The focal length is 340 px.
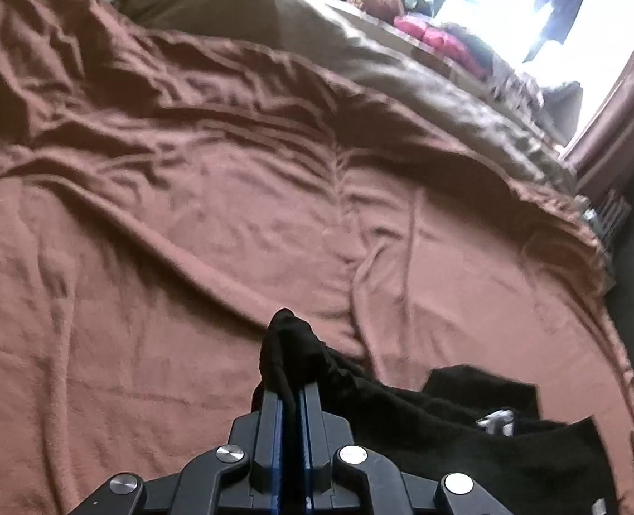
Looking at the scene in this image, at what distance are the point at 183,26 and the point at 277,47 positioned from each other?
20.6cm

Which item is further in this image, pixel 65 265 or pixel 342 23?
pixel 342 23

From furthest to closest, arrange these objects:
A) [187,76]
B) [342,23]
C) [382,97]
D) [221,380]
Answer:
1. [342,23]
2. [382,97]
3. [187,76]
4. [221,380]

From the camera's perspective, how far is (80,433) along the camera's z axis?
0.465ft

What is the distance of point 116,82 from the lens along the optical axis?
364 mm

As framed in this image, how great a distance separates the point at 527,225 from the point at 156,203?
2.204ft

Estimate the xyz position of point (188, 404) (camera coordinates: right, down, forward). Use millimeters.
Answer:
(-79, 90, 187)

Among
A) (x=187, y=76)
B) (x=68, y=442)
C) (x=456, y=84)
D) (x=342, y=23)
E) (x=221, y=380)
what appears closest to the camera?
(x=68, y=442)

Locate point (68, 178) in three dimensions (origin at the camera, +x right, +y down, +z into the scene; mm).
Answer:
(-237, -84, 263)

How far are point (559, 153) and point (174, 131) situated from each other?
1.705m

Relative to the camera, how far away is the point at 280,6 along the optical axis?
62.0cm

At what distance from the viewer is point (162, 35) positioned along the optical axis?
45.5cm

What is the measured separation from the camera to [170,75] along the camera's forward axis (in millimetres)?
431

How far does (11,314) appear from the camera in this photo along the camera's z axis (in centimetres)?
16.3

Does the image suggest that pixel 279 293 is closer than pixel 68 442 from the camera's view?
No

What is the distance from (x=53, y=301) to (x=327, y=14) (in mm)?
860

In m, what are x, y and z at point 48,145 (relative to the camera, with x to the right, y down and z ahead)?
(-0.291, -0.136, 0.280)

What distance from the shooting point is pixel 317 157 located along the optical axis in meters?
0.466

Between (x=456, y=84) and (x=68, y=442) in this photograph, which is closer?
(x=68, y=442)

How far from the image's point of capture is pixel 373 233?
15.77 inches

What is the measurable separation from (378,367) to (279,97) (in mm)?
434

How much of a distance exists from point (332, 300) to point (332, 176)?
0.211 meters

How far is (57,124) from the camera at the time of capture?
0.959 feet
